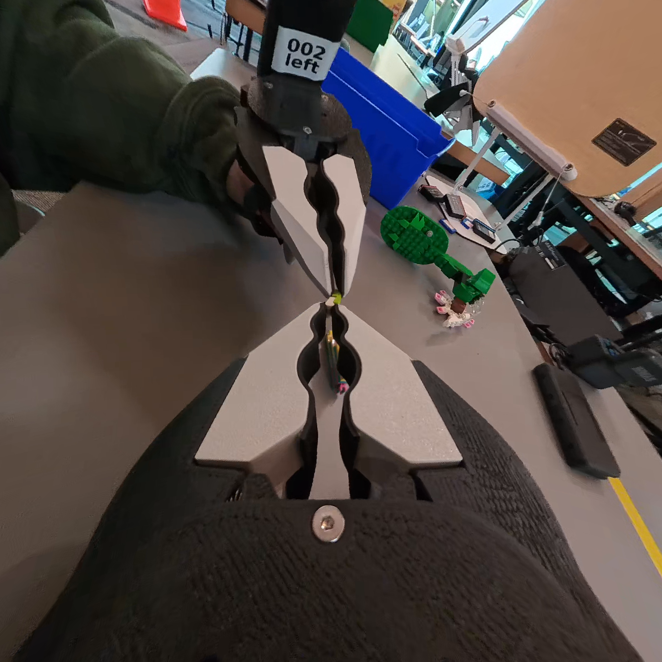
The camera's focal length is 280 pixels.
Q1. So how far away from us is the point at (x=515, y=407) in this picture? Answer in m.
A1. Around 0.320 m.

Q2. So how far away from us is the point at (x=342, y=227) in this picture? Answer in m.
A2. Around 0.167 m.

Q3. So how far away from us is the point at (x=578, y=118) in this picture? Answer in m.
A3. Around 0.461 m.

